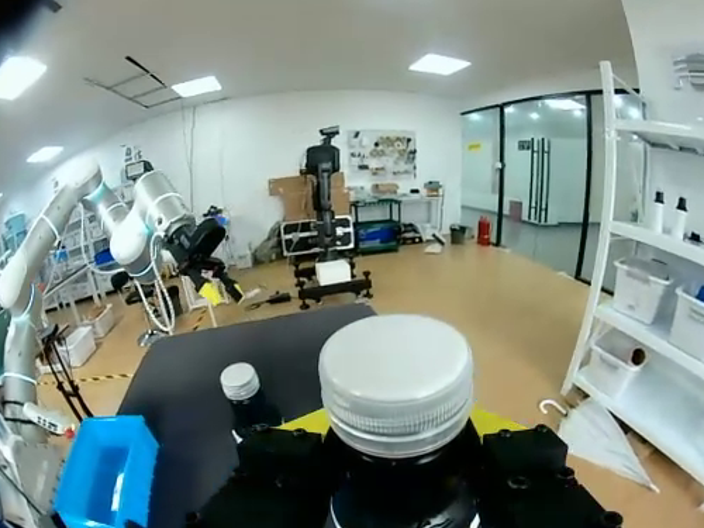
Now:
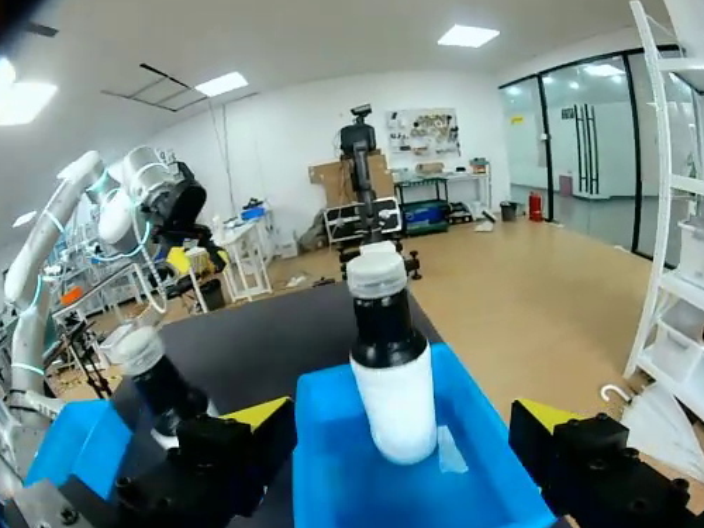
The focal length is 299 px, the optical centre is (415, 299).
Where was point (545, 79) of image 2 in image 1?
[507, 109]
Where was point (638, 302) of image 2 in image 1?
[576, 326]
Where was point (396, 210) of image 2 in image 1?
[350, 228]
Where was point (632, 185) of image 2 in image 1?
[580, 213]
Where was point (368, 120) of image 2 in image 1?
[334, 141]
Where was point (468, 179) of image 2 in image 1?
[421, 201]
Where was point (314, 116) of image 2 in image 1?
[279, 127]
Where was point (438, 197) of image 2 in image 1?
[391, 218]
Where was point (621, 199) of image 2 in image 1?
[568, 225]
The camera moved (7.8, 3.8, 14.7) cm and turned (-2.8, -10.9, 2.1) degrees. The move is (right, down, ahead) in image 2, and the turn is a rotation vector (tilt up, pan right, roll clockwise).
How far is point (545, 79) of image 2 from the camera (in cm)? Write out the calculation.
Same point in image 1: (507, 109)
Lens distortion: too large to triangulate
Estimated depth ~ 302.1 cm
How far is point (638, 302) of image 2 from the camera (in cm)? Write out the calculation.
Same point in image 1: (576, 326)
Lens distortion: too large to triangulate
Estimated depth ~ 182.4 cm
